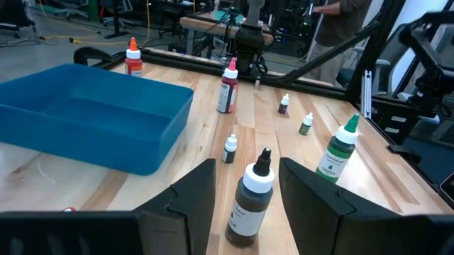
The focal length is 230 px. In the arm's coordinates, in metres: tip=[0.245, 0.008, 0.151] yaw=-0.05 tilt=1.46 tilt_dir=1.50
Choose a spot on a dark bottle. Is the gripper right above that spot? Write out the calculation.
Dark bottle: pixel (252, 202)
Going straight down, the gripper lands: below the picture
Error right in the picture ~ 0.028 m
Error up in the picture ~ 0.072 m
Picture right, in the arm's axes = (cos(yaw), sin(yaw)) = (cos(-0.05), sin(-0.05)) = (0.999, -0.050)
Picture up, in the arm's axes = (-sin(yaw), cos(yaw)) = (0.050, 0.999)
Move = error right * picture right + error up * picture up = 0.028 * (0.999, -0.050) + 0.072 * (0.050, 0.999) = (0.032, 0.071) m
Target = tip + move = (0.245, 0.008) + (0.032, 0.071) = (0.277, 0.079) m
Distance to move = sqrt(0.032**2 + 0.071**2) = 0.078 m
Lined up (within 0.02 m)? 0.078 >= 0.02, so no
